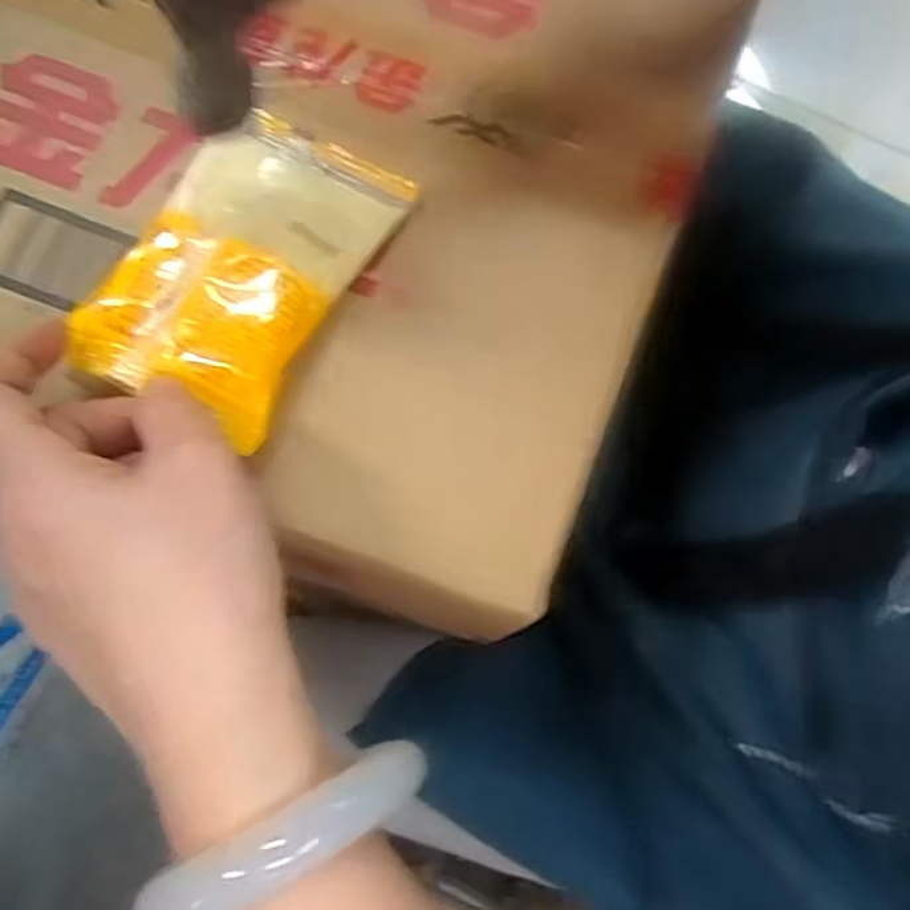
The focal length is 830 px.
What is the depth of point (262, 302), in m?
0.269
